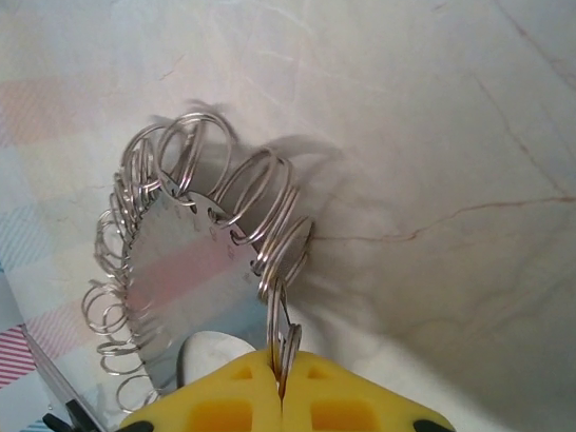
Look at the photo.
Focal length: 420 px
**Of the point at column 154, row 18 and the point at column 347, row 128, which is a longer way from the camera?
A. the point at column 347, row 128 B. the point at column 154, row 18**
B.

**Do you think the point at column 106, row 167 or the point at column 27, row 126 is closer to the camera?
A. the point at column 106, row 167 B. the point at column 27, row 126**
A.

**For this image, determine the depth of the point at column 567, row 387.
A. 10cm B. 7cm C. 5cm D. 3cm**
B.

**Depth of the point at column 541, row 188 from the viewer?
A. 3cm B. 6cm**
B.

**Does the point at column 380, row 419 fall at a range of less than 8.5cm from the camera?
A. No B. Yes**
B.

